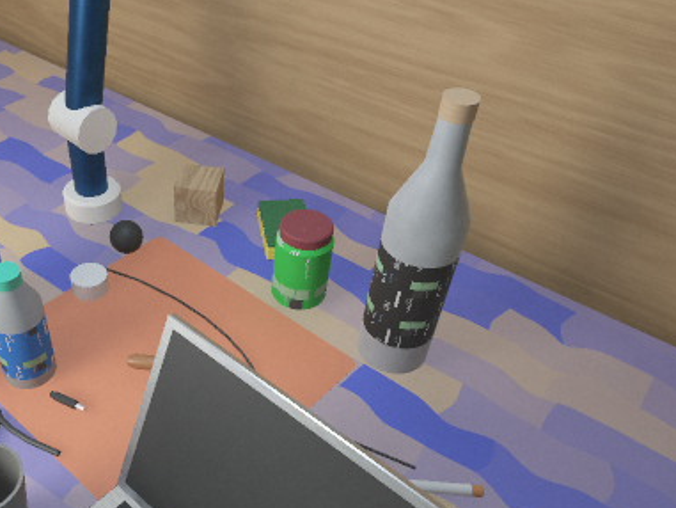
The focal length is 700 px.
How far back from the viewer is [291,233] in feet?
2.52

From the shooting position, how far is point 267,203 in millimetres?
944

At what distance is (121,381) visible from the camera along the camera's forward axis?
0.71 meters

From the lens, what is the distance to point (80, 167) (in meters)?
0.87

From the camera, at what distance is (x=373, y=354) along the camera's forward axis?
767 millimetres

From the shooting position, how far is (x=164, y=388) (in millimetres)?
557

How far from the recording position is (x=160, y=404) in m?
0.56

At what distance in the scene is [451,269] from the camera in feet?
2.29

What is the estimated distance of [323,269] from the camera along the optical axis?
0.80 metres
